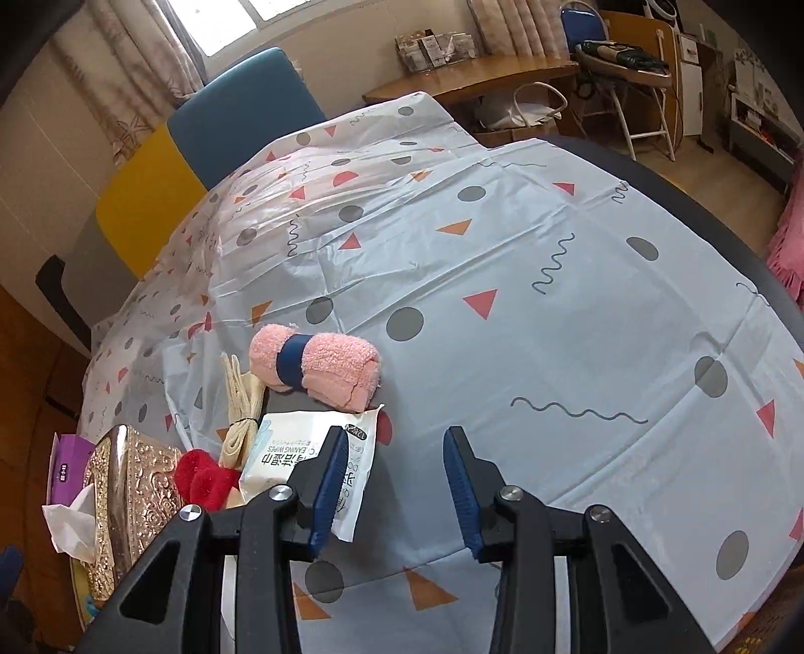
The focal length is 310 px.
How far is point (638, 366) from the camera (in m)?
0.153
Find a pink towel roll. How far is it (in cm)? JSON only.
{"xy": [336, 369], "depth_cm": 20.2}
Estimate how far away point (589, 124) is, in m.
1.004
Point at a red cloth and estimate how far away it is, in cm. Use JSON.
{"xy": [205, 484], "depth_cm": 20.0}
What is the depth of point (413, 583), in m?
0.144
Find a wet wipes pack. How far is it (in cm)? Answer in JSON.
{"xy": [289, 439], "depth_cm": 18.7}
